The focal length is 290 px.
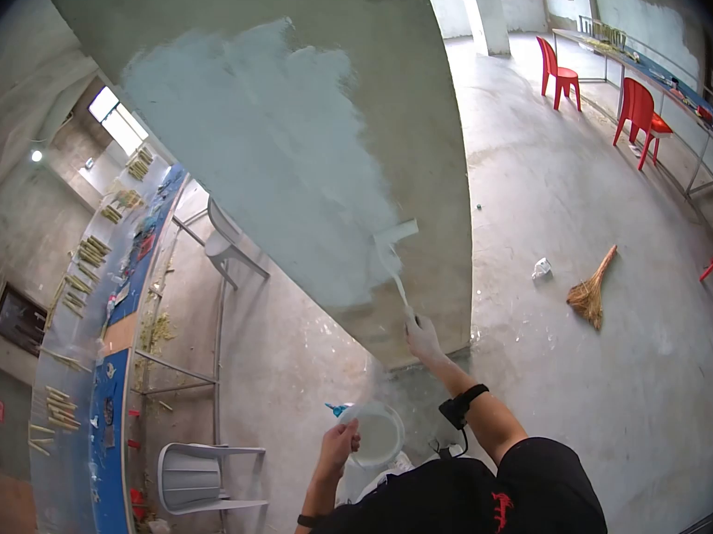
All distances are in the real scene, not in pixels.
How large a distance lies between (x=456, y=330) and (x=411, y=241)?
70.1 cm

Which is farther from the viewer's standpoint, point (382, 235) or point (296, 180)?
point (382, 235)

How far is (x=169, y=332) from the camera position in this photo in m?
2.38

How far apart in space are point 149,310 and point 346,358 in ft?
8.36

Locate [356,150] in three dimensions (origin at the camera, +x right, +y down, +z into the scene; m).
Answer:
(0.001, -0.205, 0.474)

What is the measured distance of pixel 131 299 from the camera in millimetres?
1485

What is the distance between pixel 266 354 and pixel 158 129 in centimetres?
175.3

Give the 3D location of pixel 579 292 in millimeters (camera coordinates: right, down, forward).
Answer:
(1368, 134, 1355)

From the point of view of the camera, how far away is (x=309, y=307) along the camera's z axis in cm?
201.0

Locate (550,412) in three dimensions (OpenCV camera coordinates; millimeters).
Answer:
(1037, 750, 1108)

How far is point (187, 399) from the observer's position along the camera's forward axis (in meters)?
1.86

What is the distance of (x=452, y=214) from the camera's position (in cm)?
63.2

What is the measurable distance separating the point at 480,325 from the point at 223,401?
1828 mm

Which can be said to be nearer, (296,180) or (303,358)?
(296,180)

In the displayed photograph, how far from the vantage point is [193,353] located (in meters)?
2.06

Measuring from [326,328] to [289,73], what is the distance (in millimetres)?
1682

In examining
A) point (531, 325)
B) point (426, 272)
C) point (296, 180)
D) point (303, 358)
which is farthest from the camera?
point (303, 358)

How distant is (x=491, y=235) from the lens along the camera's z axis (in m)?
1.80

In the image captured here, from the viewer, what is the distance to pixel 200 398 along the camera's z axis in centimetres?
182.1

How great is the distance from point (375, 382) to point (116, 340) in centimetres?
166.5

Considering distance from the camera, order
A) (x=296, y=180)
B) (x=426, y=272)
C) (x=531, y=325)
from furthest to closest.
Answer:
(x=531, y=325), (x=426, y=272), (x=296, y=180)

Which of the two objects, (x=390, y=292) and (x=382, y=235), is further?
(x=390, y=292)

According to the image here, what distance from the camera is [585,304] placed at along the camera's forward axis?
50.89 inches
